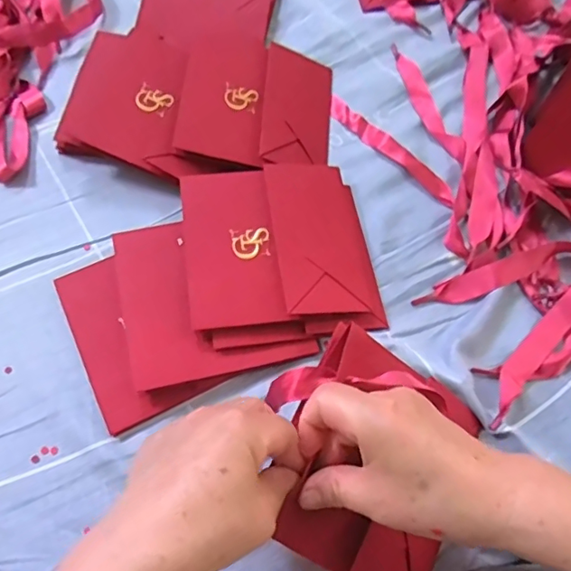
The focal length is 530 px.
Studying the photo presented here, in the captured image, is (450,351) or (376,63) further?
(376,63)

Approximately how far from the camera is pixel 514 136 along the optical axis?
47.9cm

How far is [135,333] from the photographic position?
15.85 inches

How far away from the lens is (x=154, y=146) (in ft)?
1.50

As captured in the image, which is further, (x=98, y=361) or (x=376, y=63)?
(x=376, y=63)

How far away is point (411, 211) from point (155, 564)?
0.35 m

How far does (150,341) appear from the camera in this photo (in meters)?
0.40

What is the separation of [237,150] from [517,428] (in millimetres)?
318

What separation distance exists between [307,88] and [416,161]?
0.13 m

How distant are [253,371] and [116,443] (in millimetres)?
113

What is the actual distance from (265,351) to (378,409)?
0.468ft

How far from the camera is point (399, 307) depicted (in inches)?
17.00

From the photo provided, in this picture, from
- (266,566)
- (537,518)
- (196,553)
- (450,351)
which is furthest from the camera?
(450,351)

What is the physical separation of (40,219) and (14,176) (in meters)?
0.05

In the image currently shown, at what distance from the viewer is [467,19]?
57.2 centimetres

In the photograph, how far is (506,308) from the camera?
438 mm

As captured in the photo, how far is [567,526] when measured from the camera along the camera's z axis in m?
0.25

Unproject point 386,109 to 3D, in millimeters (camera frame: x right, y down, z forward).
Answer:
(99, -173, 519)

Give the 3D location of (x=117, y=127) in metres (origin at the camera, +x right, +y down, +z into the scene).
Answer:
(-0.148, -0.138, 0.461)

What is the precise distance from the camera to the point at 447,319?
0.43m

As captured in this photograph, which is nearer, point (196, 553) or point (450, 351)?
point (196, 553)

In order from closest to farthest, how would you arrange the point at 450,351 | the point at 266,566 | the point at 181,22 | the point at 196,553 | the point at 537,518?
the point at 196,553 < the point at 537,518 < the point at 266,566 < the point at 450,351 < the point at 181,22

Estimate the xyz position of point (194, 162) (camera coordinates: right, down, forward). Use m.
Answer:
(-0.079, -0.107, 0.457)
